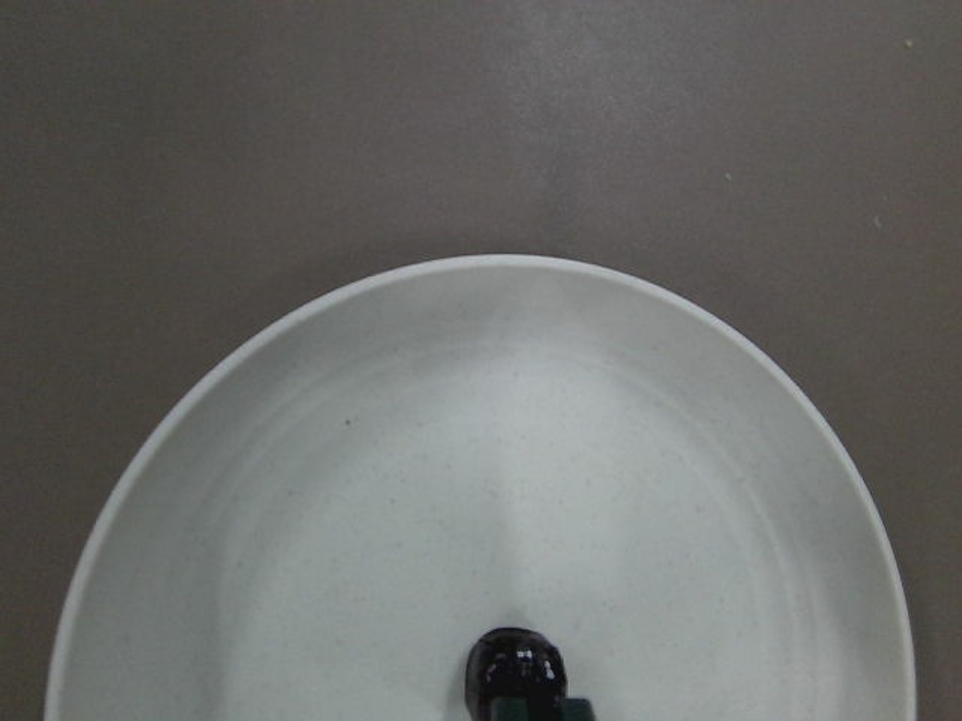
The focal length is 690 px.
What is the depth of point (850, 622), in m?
0.18
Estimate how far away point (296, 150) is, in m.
0.20
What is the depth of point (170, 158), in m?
0.19
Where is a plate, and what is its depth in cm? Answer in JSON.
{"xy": [462, 446], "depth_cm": 18.5}
